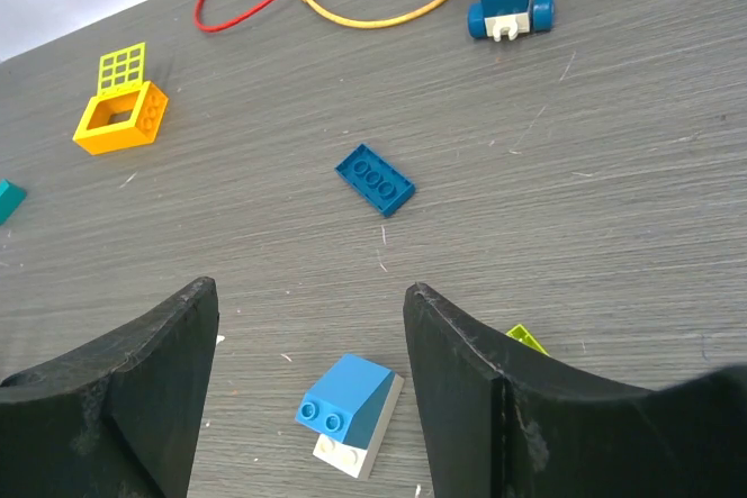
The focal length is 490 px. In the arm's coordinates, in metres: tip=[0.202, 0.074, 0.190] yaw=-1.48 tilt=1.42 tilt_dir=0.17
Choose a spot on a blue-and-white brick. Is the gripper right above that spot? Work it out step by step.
Blue-and-white brick: at (351, 413)
Where the gripper would land: (444, 402)
Offset right in the image: about -0.036 m
Offset up in the image: about -0.014 m
Image right, in the arm's axes = (cos(yaw), sin(yaw)) = (cos(-1.48), sin(-1.48)) = (0.091, -0.996)
Image up, in the arm's axes = (-sin(yaw), cos(yaw)) = (0.996, 0.091)
Move = offset right * image right + offset up * image up = -0.036 * (0.091, -0.996) + (-0.014) * (0.996, 0.091) = (-0.017, 0.035) m
Target = tip + move = (0.202, 0.074) + (-0.017, 0.035) = (0.185, 0.109) m
Length of the move = sqrt((-0.017)^2 + 0.035^2) = 0.039 m
Lined up (within 0.02 m)? 0.039 >= 0.02, so no
